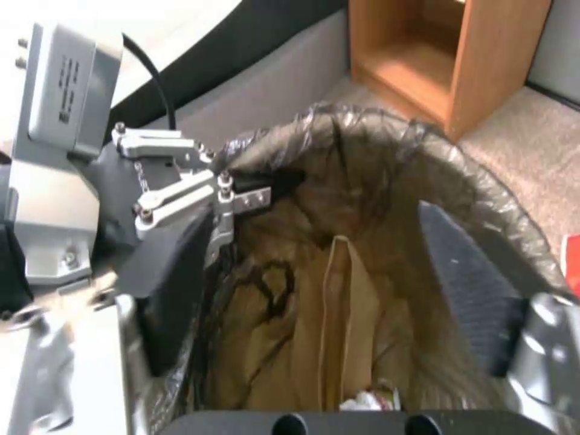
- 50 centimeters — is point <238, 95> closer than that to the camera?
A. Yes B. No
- B
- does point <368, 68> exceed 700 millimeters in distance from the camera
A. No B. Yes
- B
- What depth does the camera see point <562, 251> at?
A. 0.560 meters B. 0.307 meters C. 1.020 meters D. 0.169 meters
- A
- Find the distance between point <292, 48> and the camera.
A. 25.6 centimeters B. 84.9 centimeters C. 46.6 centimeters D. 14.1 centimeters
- B
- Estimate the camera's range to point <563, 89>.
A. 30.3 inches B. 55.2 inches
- A
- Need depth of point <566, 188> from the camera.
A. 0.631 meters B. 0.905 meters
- A
